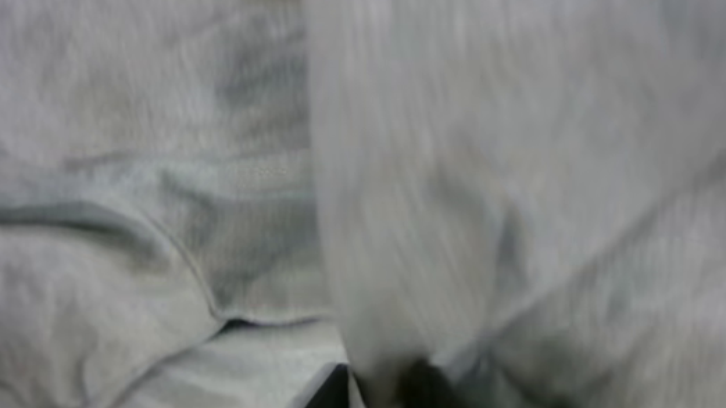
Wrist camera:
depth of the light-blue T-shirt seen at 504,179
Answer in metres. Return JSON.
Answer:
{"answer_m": 0.138}
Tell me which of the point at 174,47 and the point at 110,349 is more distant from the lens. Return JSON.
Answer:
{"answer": "point at 110,349"}
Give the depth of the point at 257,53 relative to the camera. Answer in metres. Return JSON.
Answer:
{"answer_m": 0.136}
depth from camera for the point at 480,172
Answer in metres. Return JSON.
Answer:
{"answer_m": 0.138}
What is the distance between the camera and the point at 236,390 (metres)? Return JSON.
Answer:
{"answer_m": 0.174}
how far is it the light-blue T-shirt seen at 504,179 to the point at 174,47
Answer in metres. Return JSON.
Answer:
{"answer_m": 0.106}
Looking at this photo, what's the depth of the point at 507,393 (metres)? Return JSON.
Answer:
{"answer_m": 0.152}
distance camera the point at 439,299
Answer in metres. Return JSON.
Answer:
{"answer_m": 0.146}
